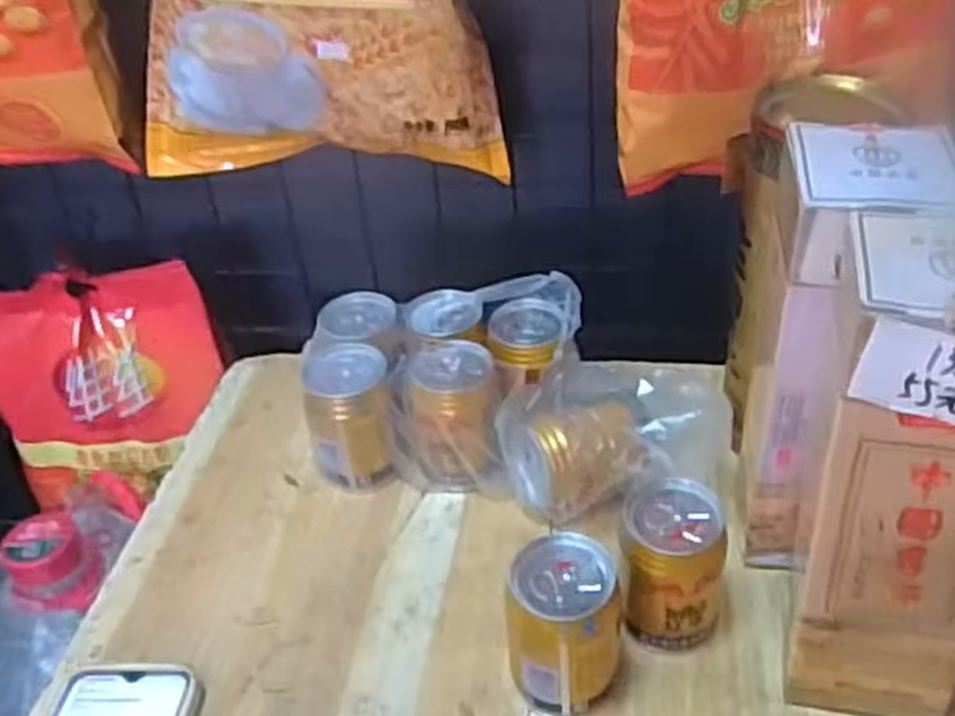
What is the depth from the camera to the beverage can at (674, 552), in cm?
58.9
